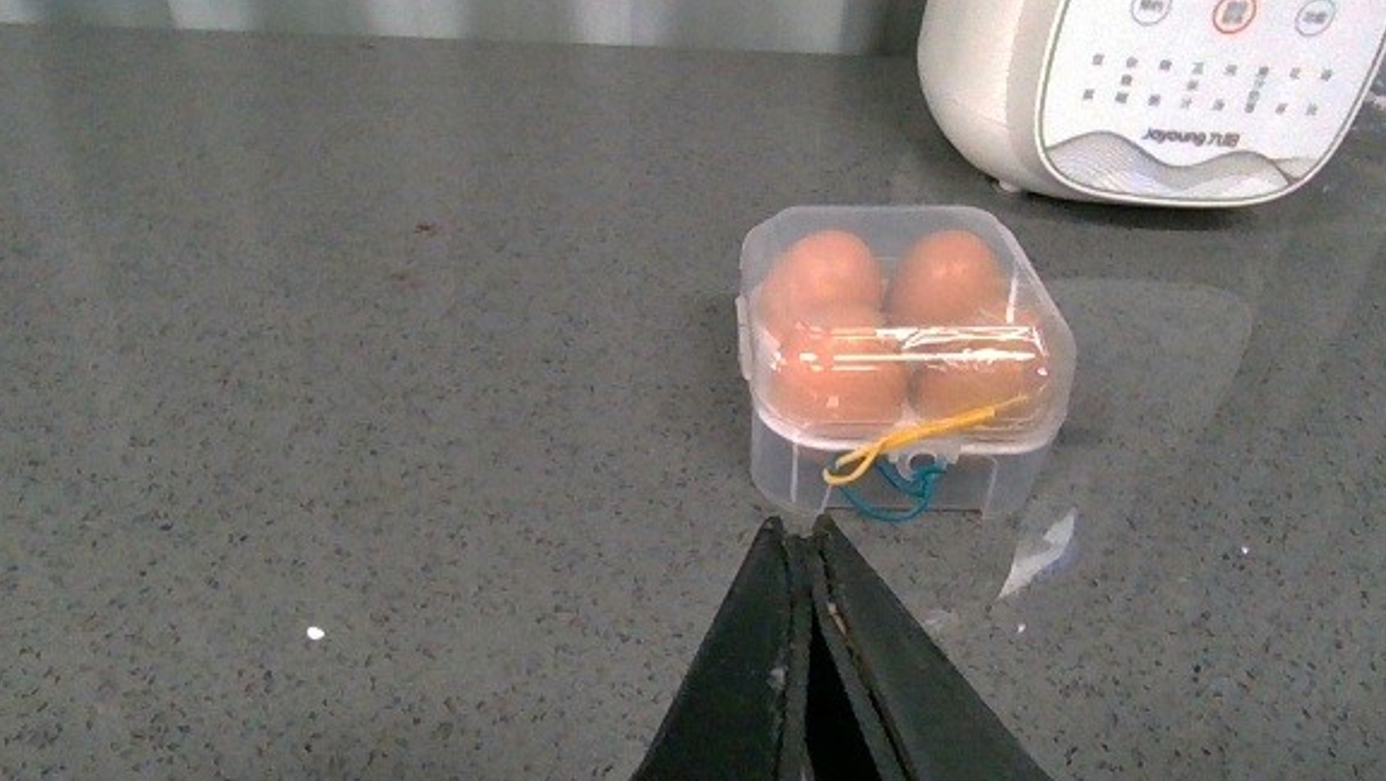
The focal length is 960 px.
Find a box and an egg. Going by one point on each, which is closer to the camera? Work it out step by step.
Box: at (904, 335), depth ≈ 28.6 cm
Egg: at (947, 277), depth ≈ 32.6 cm
Comparison: 28.6 < 32.6
Answer: box
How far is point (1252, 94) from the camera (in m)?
0.435
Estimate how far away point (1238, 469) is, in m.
0.337
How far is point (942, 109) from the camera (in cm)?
51.8
